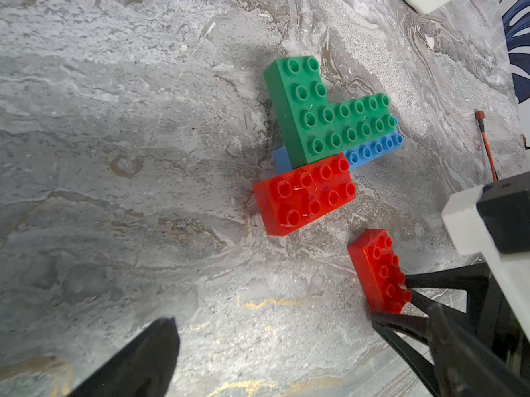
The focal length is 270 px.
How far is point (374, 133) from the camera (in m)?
0.205
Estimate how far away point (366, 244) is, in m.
0.220
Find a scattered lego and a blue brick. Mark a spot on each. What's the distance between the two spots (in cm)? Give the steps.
Scattered lego: pixel (375, 259), depth ≈ 21.8 cm
Blue brick: pixel (372, 153), depth ≈ 23.0 cm
Offset in the image plane ≈ 8.1 cm
Depth offset = 23.0 − 21.8 = 1.2 cm
Total distance = √(offset in the image plane² + depth offset²) = √(8.1² + 1.2²) = 8.2 cm
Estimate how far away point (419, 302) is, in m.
0.235
